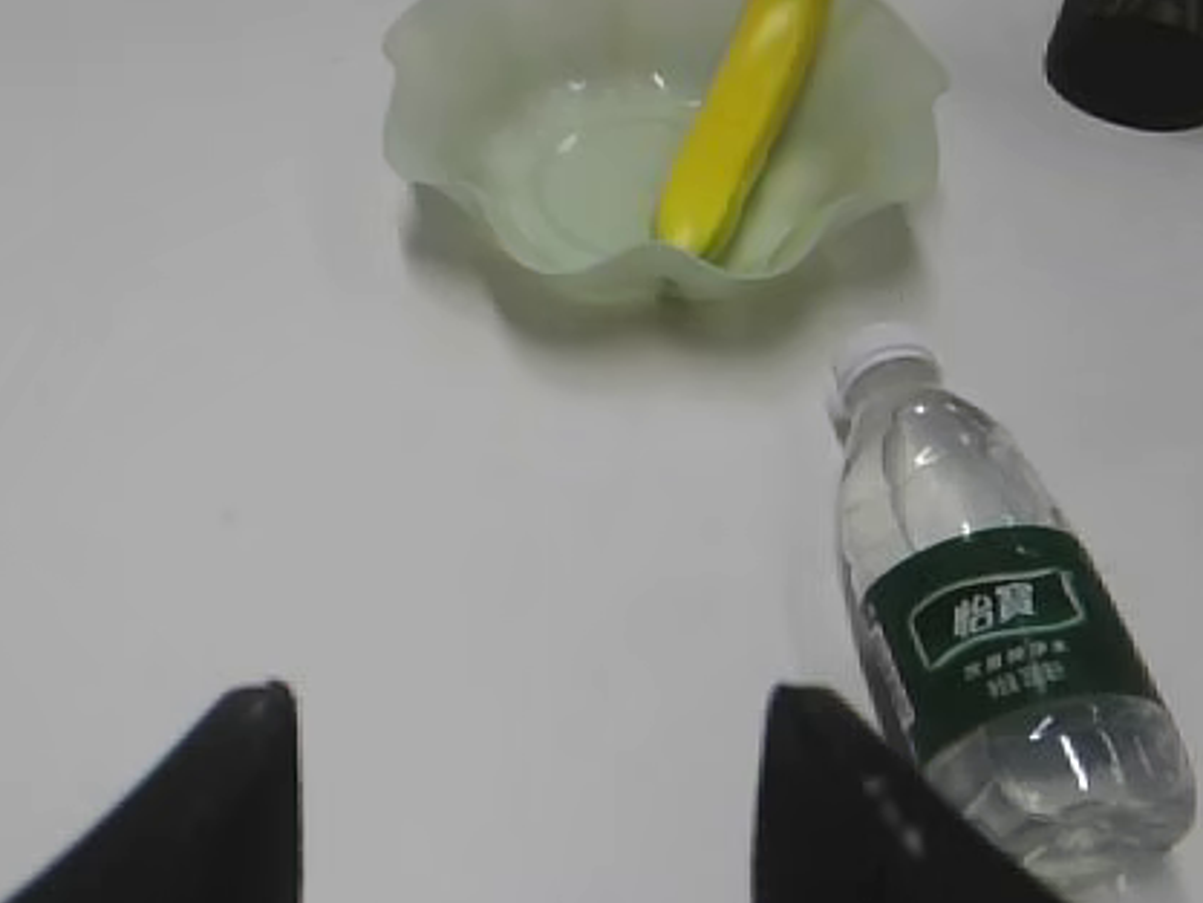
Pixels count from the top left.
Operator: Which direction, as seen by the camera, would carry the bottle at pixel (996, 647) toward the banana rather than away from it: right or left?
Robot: left
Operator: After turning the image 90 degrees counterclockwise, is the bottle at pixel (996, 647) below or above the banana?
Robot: above
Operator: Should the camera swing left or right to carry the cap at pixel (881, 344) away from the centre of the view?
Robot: left
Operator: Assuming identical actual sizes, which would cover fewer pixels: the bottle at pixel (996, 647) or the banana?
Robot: the banana
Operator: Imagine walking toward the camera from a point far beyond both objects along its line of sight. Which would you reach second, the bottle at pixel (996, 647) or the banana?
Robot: the bottle
